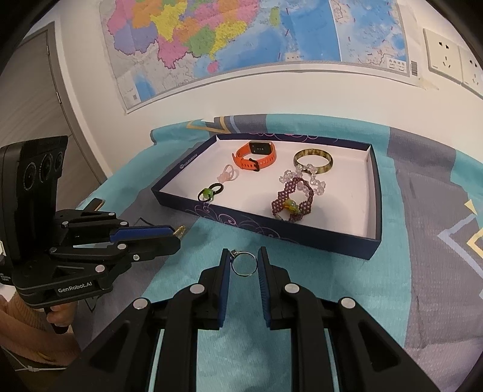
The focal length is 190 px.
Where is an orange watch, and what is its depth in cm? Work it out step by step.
Position in the image: (254, 147)
Endpoints: (236, 165), (274, 146)
Apparent size = sqrt((274 - 236)^2 + (165 - 146)^2) = 42 px
Real size: about 7.0 cm
Distance from the camera = focal length * real size / apparent size = 190 * 7.0 / 42 = 31.7 cm
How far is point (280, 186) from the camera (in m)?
0.240
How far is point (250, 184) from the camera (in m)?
0.257
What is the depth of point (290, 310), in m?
0.069
